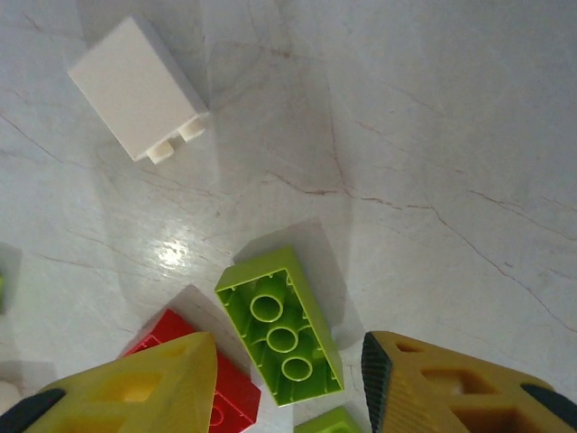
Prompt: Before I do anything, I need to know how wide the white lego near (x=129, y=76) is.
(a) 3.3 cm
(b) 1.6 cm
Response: a

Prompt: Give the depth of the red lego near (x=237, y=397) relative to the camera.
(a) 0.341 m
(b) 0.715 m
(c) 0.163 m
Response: c

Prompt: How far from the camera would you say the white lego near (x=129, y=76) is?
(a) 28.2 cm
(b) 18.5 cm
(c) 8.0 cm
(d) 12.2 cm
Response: d

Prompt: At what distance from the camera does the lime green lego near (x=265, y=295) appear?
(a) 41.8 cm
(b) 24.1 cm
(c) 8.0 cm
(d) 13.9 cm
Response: d

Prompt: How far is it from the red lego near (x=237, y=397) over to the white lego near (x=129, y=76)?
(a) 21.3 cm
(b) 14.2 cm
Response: b

